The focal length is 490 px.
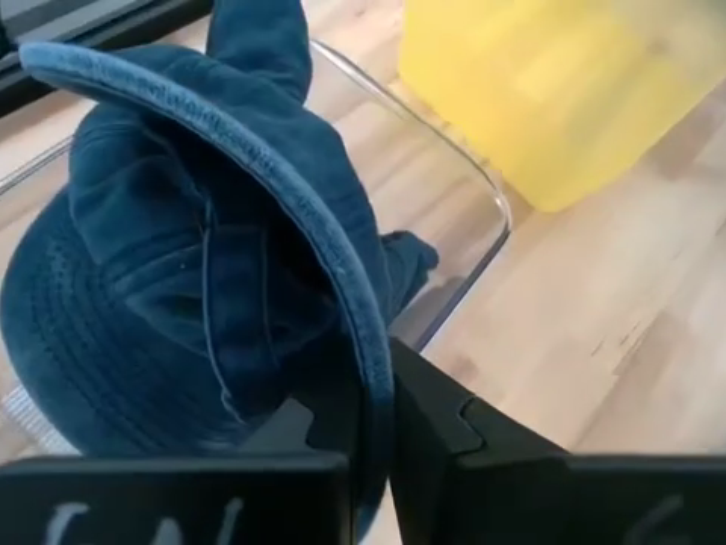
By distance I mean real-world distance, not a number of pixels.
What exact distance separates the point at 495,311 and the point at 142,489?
310 mm

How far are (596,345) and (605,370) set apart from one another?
0.016m

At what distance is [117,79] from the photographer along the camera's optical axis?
0.270ft

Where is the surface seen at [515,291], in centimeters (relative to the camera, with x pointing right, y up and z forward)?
(10.1, -1.3, 33.5)

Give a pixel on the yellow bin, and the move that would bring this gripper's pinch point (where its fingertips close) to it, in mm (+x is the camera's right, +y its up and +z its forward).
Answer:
(578, 76), offset (183, 189, 327)

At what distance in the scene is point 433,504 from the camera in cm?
6.8

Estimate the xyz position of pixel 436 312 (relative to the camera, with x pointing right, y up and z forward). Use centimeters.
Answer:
(4.6, -2.6, 31.6)

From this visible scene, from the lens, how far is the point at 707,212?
412 mm

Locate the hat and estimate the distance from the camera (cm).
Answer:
(185, 288), 11.2 cm

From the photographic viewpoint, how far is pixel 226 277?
0.106 meters

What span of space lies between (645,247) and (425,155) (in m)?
0.178

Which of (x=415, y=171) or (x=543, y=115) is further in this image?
(x=415, y=171)

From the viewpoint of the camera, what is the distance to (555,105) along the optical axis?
1.362 feet

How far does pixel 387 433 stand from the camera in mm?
87

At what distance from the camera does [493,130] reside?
0.350m

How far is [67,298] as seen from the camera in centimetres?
11.9

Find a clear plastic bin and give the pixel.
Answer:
(445, 147)

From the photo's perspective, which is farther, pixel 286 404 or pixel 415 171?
pixel 415 171

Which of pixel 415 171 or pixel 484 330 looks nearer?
pixel 484 330

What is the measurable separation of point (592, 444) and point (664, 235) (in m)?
0.181
